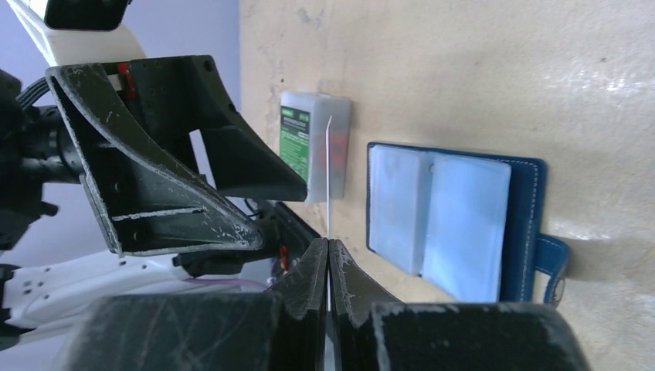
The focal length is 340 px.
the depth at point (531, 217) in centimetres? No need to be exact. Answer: 18 cm
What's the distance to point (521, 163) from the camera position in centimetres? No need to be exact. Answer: 18 cm
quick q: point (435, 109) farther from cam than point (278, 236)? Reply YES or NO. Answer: NO
